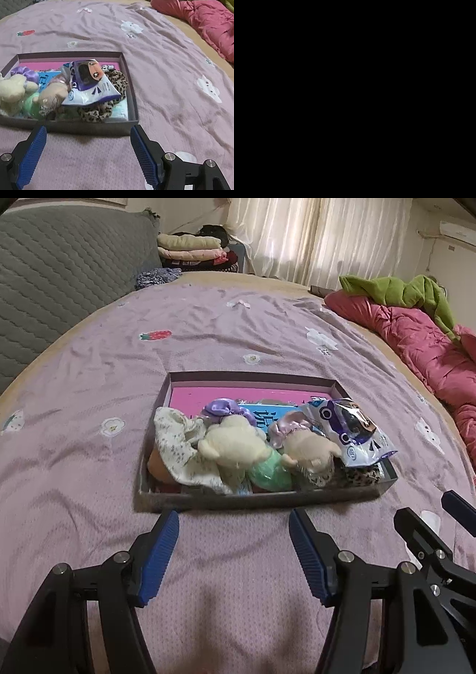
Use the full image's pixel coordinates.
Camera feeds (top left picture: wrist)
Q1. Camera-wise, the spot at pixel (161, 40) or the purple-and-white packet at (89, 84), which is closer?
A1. The purple-and-white packet at (89, 84)

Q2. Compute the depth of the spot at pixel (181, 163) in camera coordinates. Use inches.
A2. 2.9 inches

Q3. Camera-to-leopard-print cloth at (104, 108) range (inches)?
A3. 8.4 inches

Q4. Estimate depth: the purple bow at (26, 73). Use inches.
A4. 9.2 inches

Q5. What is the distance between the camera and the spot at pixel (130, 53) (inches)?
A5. 16.5 inches

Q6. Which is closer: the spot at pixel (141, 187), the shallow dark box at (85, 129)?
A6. The spot at pixel (141, 187)

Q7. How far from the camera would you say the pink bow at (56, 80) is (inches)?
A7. 9.5 inches

